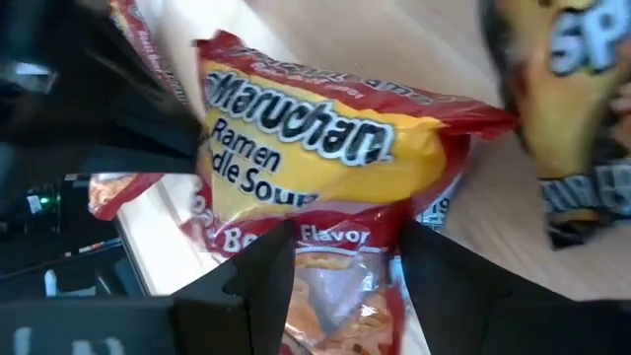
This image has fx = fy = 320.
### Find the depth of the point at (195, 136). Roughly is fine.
Around 14 centimeters.

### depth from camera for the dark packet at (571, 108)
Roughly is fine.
Around 6 centimeters.

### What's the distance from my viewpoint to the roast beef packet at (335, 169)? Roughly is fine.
Around 9 centimeters.

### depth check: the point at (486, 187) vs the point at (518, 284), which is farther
The point at (486, 187).

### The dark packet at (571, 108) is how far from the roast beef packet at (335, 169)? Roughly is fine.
Around 5 centimeters.

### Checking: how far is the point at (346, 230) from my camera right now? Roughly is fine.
Around 9 centimeters.

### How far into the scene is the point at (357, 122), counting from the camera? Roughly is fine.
Around 9 centimeters.

